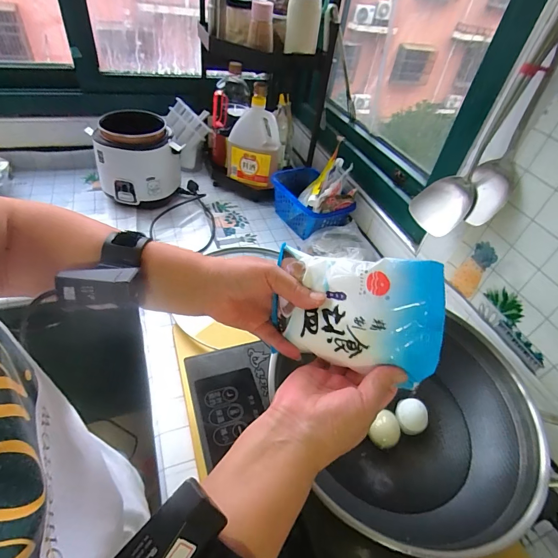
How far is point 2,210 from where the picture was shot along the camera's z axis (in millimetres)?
308

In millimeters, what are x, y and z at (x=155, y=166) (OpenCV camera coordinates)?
(-303, -275, 852)

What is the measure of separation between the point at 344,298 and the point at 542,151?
389 millimetres

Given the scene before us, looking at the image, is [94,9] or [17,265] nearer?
[17,265]

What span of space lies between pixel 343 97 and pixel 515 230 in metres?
0.712

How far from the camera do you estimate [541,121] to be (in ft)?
1.542

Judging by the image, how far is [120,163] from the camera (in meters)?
0.831

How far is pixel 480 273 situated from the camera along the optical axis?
1.952ft

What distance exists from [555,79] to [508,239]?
0.215m

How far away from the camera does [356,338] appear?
0.997 feet

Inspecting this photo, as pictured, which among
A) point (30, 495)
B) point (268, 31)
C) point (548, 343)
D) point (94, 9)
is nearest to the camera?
point (30, 495)

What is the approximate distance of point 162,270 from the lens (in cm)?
32.5

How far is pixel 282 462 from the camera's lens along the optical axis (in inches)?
9.69

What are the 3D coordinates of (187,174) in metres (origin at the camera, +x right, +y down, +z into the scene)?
(-0.285, -0.326, 1.085)

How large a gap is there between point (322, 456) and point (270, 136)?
889 mm

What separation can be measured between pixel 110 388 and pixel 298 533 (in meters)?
0.467

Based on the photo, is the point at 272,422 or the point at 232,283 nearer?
the point at 272,422

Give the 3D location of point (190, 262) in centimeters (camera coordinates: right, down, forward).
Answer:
(-8.2, -1.6, 32.5)

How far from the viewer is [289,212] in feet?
3.001

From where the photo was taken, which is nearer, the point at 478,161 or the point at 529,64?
the point at 529,64

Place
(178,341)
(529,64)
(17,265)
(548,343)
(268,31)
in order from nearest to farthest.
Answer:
(17,265) → (529,64) → (548,343) → (178,341) → (268,31)

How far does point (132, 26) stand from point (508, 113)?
3.124 ft

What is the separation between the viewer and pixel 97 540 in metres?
0.244
